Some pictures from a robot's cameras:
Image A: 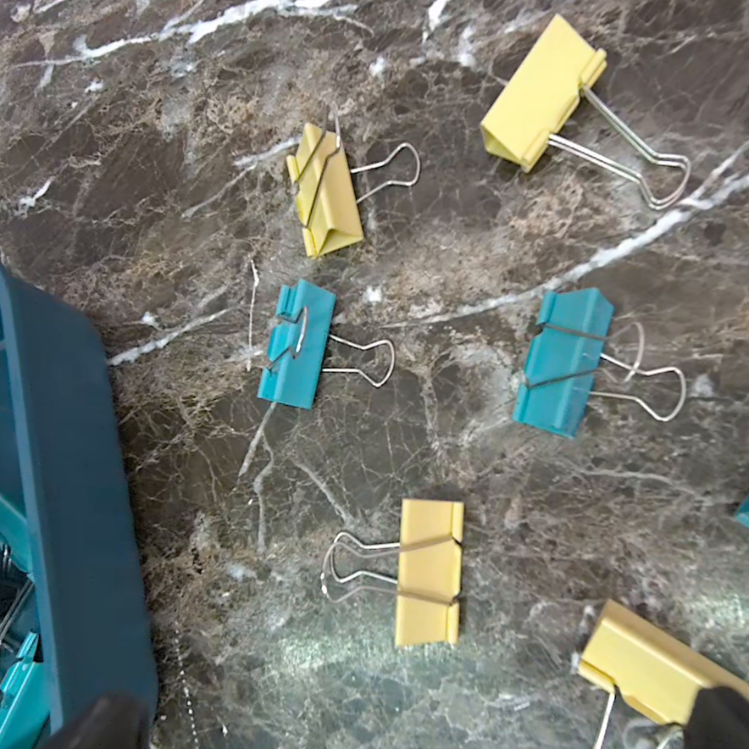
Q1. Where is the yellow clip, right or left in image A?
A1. right

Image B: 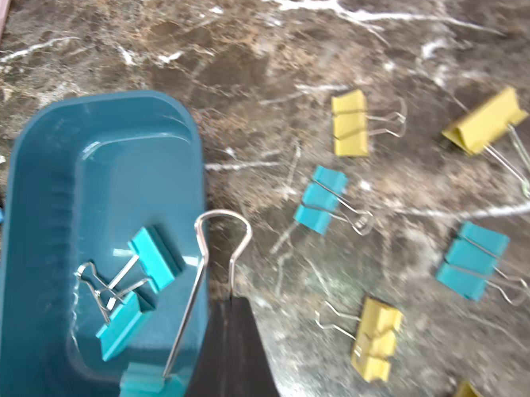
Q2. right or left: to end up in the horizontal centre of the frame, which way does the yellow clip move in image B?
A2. left

